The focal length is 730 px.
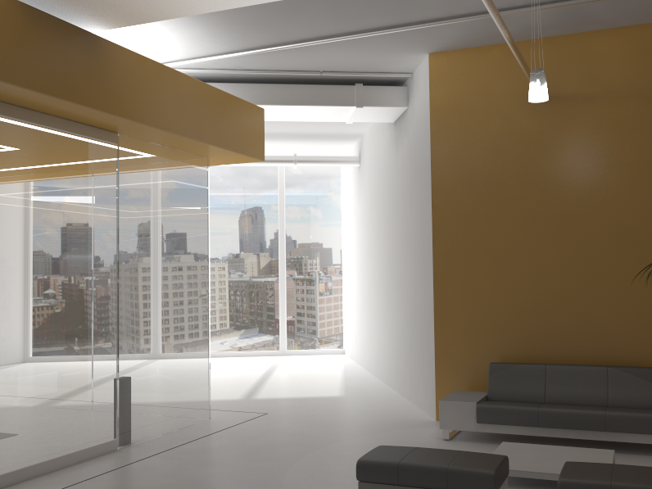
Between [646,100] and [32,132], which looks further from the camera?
[646,100]

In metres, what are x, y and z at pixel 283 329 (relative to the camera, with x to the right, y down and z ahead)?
(-0.96, 1.95, 16.61)

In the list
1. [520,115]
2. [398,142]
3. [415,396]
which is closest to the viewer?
[520,115]

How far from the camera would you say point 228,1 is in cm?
601

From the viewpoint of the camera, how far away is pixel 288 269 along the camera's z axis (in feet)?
54.9

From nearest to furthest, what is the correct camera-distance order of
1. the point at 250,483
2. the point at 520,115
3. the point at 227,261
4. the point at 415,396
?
the point at 250,483, the point at 520,115, the point at 415,396, the point at 227,261

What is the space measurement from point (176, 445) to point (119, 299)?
1.65 m

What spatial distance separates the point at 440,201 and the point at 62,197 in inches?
172

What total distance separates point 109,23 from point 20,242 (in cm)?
211

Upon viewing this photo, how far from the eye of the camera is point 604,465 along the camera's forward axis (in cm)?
497

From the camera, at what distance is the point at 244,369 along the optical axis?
14.1 meters

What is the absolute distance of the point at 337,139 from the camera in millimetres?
14435

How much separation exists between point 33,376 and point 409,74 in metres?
6.10

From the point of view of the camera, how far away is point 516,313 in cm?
844

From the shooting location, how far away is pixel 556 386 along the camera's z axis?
780 centimetres

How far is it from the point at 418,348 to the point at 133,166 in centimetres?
436

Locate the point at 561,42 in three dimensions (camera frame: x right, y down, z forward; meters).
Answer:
(2.72, -2.33, 8.36)

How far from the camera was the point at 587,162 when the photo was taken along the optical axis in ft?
26.9

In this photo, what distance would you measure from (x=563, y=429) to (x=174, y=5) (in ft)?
17.7

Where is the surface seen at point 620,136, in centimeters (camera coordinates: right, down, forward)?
(328, -120, 807)

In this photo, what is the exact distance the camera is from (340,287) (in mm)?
16858

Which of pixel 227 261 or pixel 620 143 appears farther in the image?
pixel 227 261

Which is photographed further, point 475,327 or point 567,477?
point 475,327
